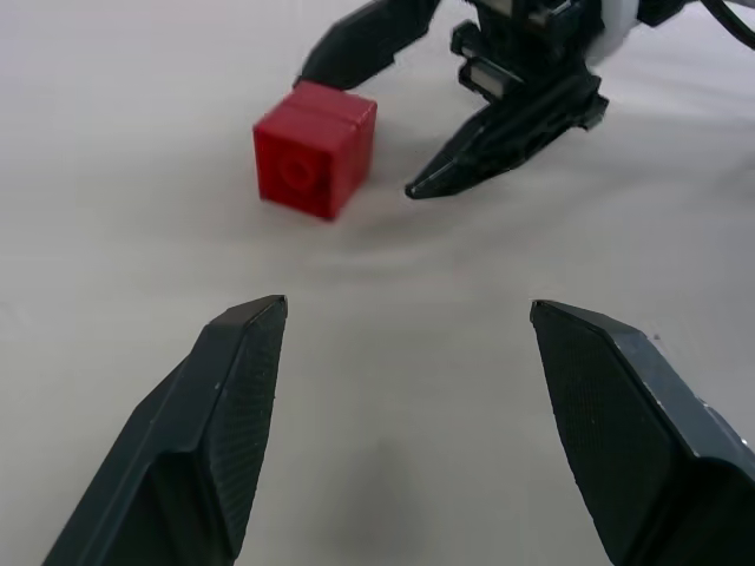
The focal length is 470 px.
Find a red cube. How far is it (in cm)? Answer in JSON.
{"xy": [313, 144], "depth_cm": 16.8}
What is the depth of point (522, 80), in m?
0.18
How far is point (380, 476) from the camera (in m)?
0.11
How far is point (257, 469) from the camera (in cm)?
7.7
